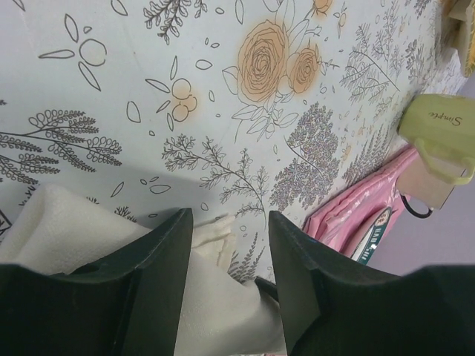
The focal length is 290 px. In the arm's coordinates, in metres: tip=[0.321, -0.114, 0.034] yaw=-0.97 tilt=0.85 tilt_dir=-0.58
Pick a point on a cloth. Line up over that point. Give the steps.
Cloth: at (61, 231)
Going straight down, the gripper lands at: (204, 200)
Offset right in the image ≈ -0.069 m
Offset up in the image ≈ 0.028 m (as if seen from straight overhead; perspective puts the point's pixel below the landing spot)
Image right, in the arm's axes = (cos(yaw), sin(yaw)) = (cos(-0.97), sin(-0.97)) = (0.565, -0.825)
Image up, in the arm's axes = (-sin(yaw), cos(yaw)) = (0.825, 0.565)
Move = offset right · image right + offset up · image up = -0.069 · (0.565, -0.825) + 0.028 · (0.825, 0.565) = (-0.016, 0.073) m
Target = tip + move = (0.321, -0.114) + (-0.016, 0.073) = (0.305, -0.041) m
Distance to move = √((-0.016)² + 0.073²) = 0.075 m
Lined up before moving (within 0.02 m)? 0.075 ≥ 0.02, so no
